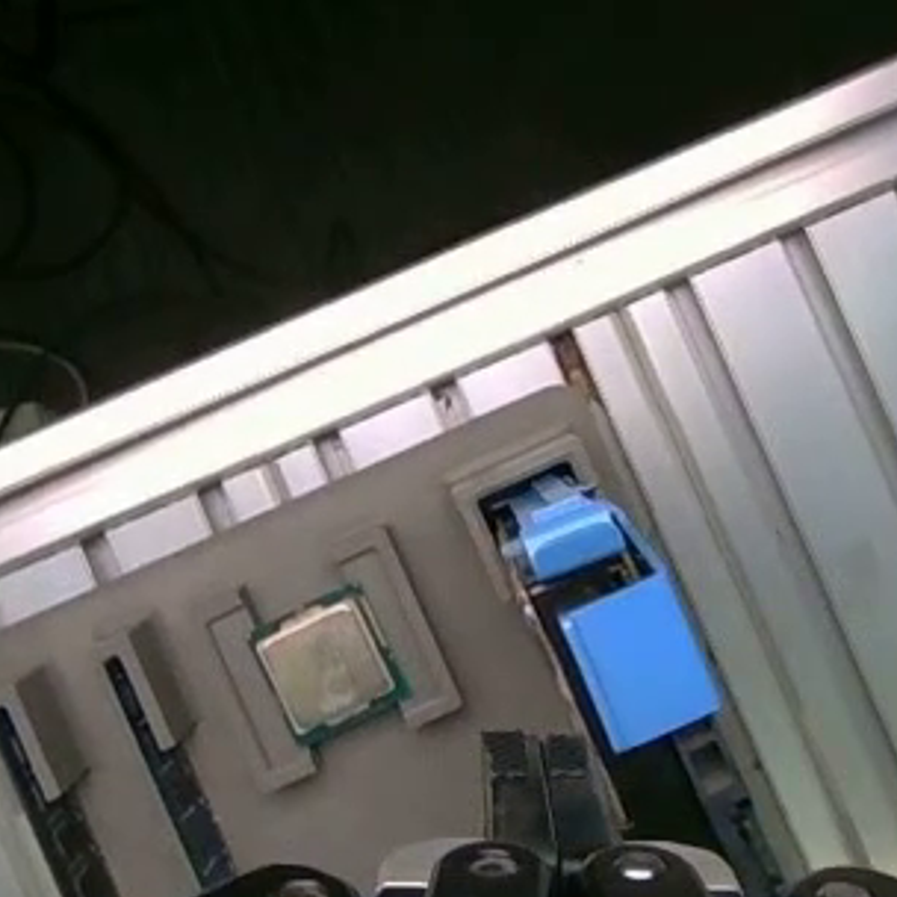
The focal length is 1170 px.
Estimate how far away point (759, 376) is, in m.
0.365
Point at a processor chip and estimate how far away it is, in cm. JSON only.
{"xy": [334, 677], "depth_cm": 34.2}
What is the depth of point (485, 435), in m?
0.358
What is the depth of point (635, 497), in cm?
36.7
